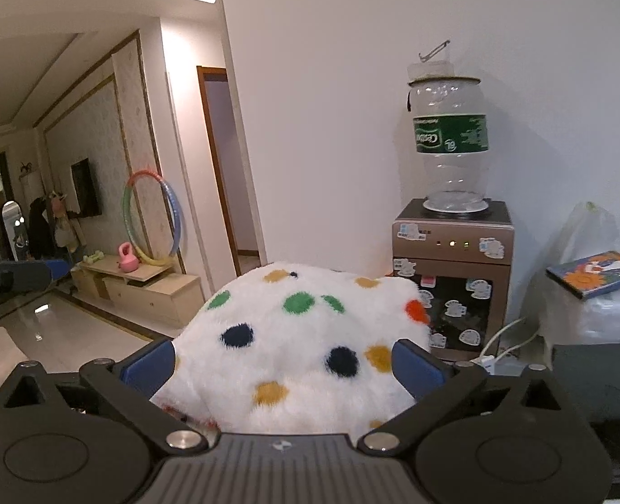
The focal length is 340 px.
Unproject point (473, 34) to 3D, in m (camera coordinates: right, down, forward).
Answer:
(0.422, -0.547, 0.643)

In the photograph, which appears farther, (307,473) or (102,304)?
(102,304)

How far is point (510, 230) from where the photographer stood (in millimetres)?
613

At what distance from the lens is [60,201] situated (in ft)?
11.306

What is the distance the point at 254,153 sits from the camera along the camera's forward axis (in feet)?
3.665

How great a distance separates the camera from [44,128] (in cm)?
347.8

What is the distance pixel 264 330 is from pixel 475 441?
1.022 feet

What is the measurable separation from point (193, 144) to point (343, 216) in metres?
2.000

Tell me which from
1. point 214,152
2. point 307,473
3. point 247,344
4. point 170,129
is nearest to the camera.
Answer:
point 307,473

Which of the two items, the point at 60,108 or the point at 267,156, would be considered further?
the point at 60,108

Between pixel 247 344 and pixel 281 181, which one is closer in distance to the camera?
pixel 247 344

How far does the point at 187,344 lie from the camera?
34.9cm

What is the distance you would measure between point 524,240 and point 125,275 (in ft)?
9.996

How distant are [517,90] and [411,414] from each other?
0.883 m

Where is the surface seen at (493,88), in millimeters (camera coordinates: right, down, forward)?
(466, -407, 679)

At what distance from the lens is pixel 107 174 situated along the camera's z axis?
9.864 ft

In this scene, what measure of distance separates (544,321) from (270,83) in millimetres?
1029

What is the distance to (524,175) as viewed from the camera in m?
0.720

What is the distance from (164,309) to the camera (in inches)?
103.59

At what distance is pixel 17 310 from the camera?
3287mm

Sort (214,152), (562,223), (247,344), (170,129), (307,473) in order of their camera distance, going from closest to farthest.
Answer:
(307,473) → (247,344) → (562,223) → (170,129) → (214,152)

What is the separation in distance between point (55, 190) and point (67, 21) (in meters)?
2.804

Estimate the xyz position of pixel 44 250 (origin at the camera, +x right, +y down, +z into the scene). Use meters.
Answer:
(-3.536, -0.043, 3.477)
